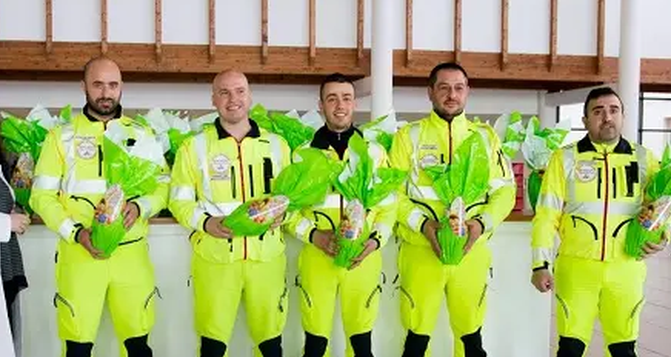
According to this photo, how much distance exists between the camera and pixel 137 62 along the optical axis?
44.0 ft

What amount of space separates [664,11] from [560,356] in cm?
1374

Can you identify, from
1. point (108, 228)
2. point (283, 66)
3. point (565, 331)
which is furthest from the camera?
point (283, 66)

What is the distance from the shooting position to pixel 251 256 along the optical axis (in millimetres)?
3501

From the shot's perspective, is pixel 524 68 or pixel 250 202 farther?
pixel 524 68

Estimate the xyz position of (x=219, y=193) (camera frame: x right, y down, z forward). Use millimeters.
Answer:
(-532, 67, 3522)

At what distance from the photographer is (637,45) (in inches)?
550

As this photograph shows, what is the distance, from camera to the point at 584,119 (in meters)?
3.97

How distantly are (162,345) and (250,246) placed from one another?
0.97 meters

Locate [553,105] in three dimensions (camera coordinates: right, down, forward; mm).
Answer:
(4738, -1593, 17324)

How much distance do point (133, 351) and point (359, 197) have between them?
4.20ft

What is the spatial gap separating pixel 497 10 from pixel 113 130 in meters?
12.4

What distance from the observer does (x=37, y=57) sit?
13.0 m

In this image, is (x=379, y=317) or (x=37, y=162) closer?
(x=37, y=162)

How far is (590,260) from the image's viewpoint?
12.5 ft

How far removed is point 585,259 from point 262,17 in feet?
35.6

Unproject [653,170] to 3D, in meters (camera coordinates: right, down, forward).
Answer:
(1.56, -0.04, 3.94)

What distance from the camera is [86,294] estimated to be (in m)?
3.42

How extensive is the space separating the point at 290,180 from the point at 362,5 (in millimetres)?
11252

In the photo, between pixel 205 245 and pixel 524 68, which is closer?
pixel 205 245

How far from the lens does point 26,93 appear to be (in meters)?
14.6

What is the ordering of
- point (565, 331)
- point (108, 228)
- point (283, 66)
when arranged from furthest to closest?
point (283, 66) → point (565, 331) → point (108, 228)

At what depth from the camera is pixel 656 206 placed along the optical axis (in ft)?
12.1
